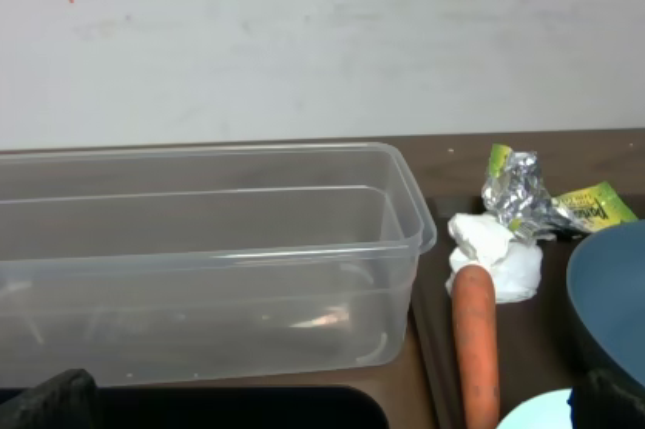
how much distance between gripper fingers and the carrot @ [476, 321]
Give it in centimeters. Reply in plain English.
Distance from the fingertips to the carrot @ [476, 321]: 23.2 cm.
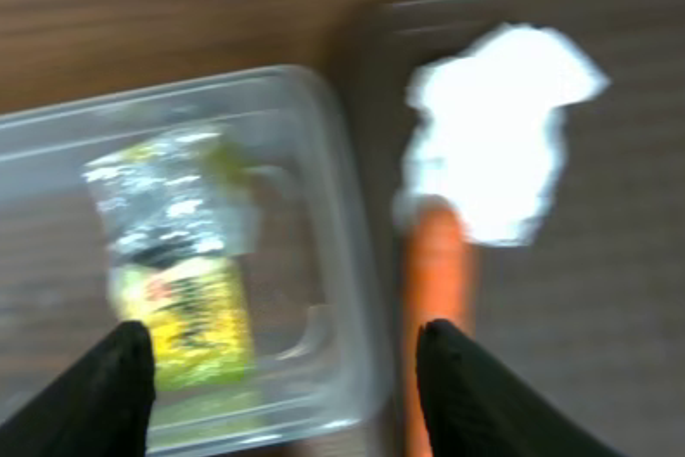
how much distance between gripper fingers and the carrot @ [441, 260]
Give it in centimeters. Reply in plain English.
Distance from the fingertips to the carrot @ [441, 260]: 18.1 cm.
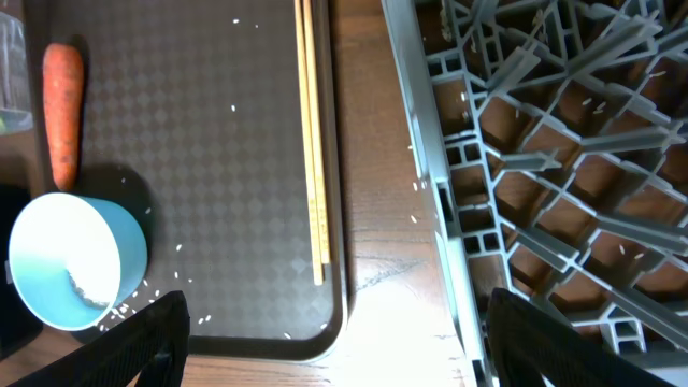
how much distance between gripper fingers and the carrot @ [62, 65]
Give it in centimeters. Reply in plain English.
Distance from the fingertips to the carrot @ [62, 65]: 36.3 cm.
